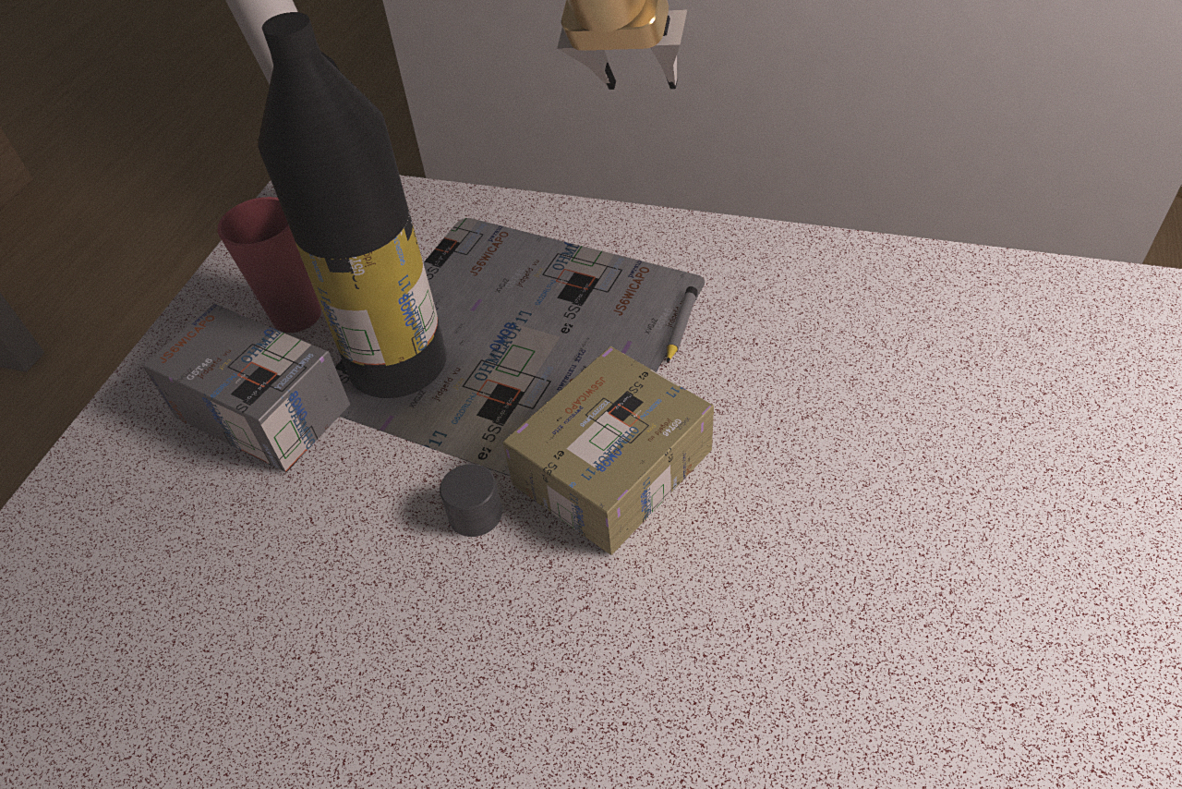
Input: From this vantage point, how far off is the pen at x=681, y=321?
Output: 81.2 cm
Input: Tell me the distance from the viewpoint to point x=1172, y=332.
Output: 78.0 cm
Input: Estimate how far from the lens the cup at x=271, y=262 is.
Output: 78.3 cm
